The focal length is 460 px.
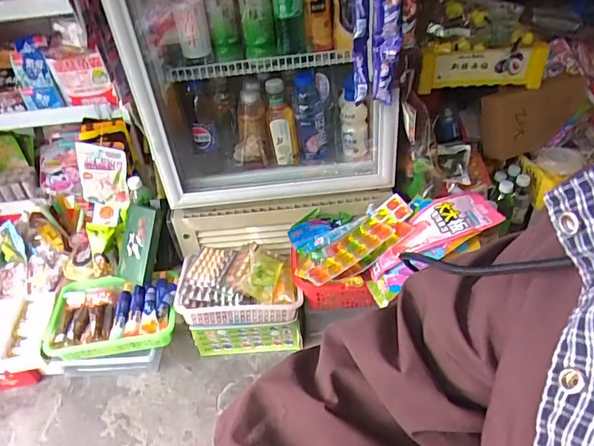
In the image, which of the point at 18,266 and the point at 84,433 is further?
the point at 18,266

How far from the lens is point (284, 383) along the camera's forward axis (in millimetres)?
371

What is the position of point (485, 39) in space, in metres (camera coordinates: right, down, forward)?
(0.436, -0.424, 1.072)

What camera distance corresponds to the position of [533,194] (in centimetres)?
111.1

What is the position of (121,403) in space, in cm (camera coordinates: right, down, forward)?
(-37.9, 38.9, 100.2)

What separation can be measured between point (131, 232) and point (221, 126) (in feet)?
1.055

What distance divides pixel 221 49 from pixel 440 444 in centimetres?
83.3

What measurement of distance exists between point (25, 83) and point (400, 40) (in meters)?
0.829

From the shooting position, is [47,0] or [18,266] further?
[18,266]

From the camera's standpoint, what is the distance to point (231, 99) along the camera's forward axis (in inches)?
41.12

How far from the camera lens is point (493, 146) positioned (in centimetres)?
113.9

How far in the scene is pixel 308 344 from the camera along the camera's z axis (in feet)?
3.442

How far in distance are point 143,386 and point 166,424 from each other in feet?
0.353

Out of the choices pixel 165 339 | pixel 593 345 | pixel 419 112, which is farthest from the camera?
pixel 165 339

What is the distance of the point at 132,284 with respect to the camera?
1066 mm

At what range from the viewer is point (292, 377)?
1.227 feet

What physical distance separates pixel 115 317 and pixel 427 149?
765 mm

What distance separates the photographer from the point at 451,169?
44.39 inches

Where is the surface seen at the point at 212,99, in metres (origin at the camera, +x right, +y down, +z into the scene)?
(-0.192, -0.279, 1.052)

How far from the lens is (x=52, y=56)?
101.7 centimetres

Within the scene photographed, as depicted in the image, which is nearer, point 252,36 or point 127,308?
point 252,36

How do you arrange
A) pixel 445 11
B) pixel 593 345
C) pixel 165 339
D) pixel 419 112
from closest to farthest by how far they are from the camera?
pixel 593 345 < pixel 419 112 < pixel 165 339 < pixel 445 11

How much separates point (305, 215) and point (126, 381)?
0.549 metres
